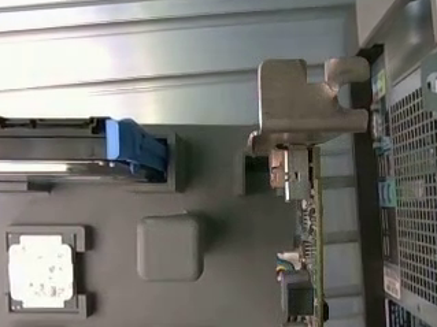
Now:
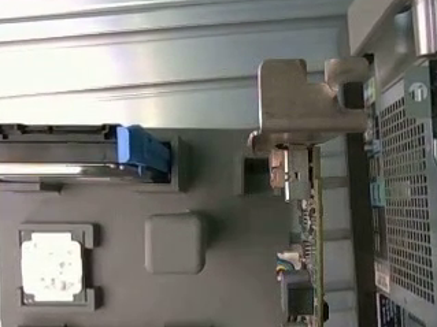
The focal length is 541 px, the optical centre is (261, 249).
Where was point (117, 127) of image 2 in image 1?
[106, 121]
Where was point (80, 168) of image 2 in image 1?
[66, 166]
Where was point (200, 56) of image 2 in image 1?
[200, 48]
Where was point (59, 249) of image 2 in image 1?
[49, 253]
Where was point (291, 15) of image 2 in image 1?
[294, 5]
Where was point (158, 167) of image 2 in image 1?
[152, 165]
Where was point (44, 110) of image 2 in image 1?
[32, 104]
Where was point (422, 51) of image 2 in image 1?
out of view
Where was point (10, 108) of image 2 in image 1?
out of view
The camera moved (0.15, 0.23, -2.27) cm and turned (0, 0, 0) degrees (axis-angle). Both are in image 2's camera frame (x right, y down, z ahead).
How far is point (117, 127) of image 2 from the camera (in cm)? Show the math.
Same point in image 1: (106, 121)
Lens distortion: small
Without the rotation = (106, 121) rotated by (0, 0, 0) degrees = (106, 121)
Parallax in x = 106 − 117 = -11 px
Pixels from centre = 106 − 261 = -155 px
Depth = (focal length × move right − pixels from centre × move ahead) / parallax = (541 × 0.15 − (-155) × (-2.27)) / (-11) = (81.15 − 351.85) / (-11) = -270.7 / (-11) = 24.6 cm
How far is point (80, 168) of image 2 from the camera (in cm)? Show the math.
Same point in image 1: (66, 166)
Lens distortion: small
Without the rotation = (66, 166) rotated by (0, 0, 0) degrees = (66, 166)
Parallax in x = 66 − 80 = -14 px
Pixels from centre = 66 − 261 = -195 px
Depth = (focal length × move right − pixels from centre × move ahead) / parallax = (541 × 0.15 − (-195) × (-2.27)) / (-14) = (81.15 − 442.65) / (-14) = -361.5 / (-14) = 25.8 cm
